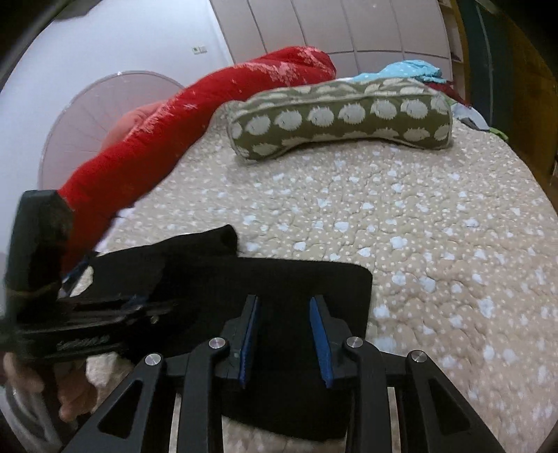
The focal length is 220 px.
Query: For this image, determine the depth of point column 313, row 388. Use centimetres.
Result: That's 10.3 centimetres.
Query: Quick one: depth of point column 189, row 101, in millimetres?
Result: The camera is 467 millimetres from point column 189, row 101.
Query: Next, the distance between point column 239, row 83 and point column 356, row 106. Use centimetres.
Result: Straight line: 48.5 centimetres.
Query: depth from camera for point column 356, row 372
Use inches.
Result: That's 2.5 inches.
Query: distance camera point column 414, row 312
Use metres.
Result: It's 0.133 metres away.
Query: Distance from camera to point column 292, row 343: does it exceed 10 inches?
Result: no
